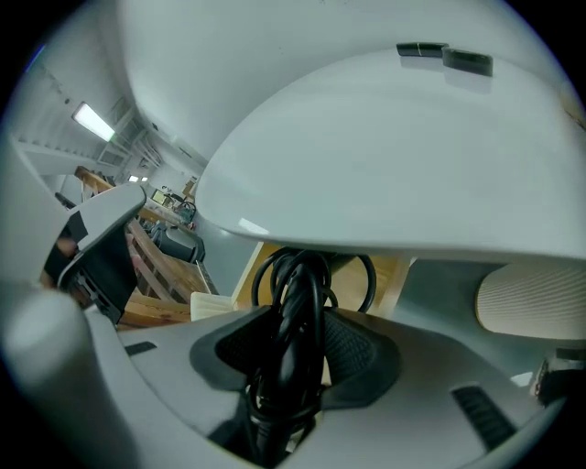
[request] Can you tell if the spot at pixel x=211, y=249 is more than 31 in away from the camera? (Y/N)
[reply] Y.
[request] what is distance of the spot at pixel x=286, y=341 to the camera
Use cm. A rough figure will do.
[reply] 9 cm.
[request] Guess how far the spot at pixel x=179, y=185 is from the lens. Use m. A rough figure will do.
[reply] 3.94 m.
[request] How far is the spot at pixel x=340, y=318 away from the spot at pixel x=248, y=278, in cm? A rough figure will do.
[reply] 19 cm.
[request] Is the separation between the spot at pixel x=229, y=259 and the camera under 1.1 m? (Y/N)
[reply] N.
